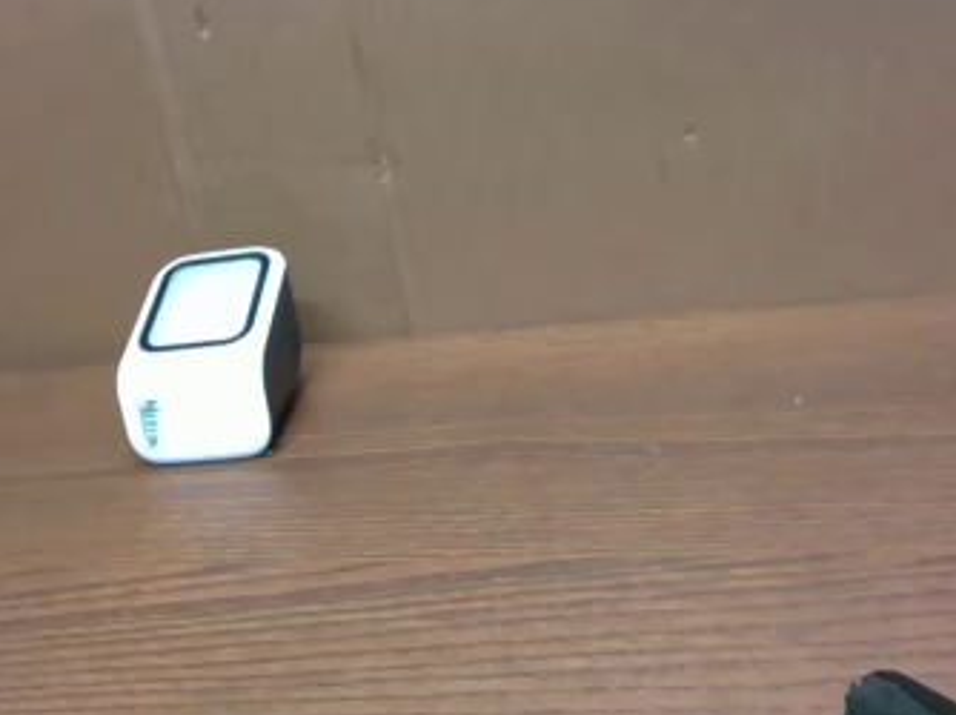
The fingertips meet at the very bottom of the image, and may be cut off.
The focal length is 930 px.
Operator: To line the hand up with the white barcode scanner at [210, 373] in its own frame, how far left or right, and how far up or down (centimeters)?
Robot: left 10.9 cm, down 14.4 cm
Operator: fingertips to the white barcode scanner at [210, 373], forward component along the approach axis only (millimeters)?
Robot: 399 mm
